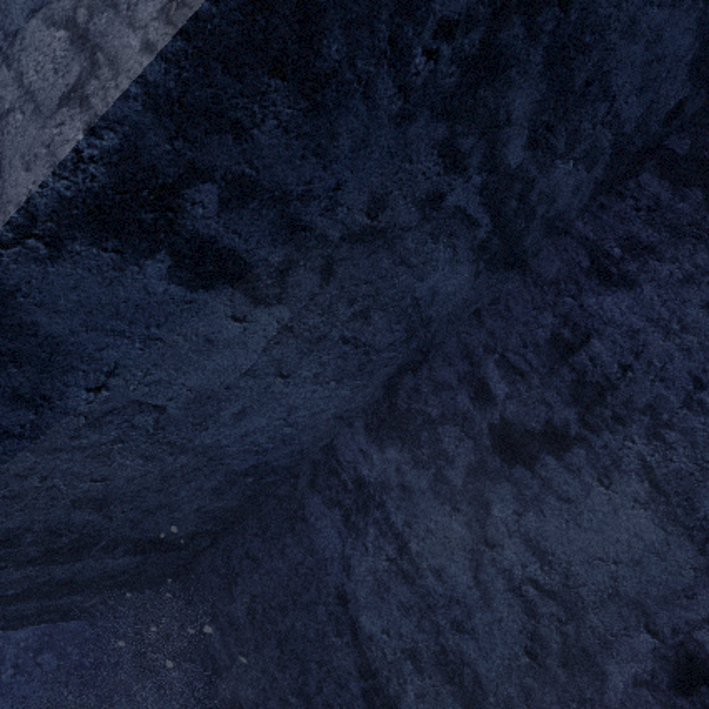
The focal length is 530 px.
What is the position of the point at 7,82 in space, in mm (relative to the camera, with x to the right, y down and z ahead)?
(-1117, -879, 1792)

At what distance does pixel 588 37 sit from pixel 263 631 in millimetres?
3747

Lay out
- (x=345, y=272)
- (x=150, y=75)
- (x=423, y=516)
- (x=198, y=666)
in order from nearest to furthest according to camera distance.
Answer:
(x=150, y=75) → (x=345, y=272) → (x=423, y=516) → (x=198, y=666)

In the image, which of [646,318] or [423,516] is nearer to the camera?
[646,318]

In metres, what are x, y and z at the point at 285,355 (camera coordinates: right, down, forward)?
(-0.34, 0.01, 2.68)

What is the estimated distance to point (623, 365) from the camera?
2926mm

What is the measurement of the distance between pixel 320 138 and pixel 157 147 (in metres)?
0.56

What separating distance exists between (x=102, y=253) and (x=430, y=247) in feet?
4.99

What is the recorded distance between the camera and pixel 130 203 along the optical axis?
5.55 ft

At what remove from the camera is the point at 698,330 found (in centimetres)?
280

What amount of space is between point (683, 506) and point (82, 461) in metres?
2.89

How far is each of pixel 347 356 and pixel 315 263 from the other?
0.80 meters

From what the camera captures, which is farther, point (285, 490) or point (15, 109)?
point (285, 490)

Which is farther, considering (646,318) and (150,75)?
(646,318)

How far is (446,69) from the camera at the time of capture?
6.40 ft

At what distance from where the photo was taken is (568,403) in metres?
3.01

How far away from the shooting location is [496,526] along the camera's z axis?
2999mm

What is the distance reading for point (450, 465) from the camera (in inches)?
127

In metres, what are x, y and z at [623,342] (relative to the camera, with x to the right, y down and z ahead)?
(1.54, -0.07, 2.96)

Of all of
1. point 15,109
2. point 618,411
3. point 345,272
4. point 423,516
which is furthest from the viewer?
point 423,516

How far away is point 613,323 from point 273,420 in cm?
204

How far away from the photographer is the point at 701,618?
7.81ft

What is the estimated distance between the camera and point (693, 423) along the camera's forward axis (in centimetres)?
269
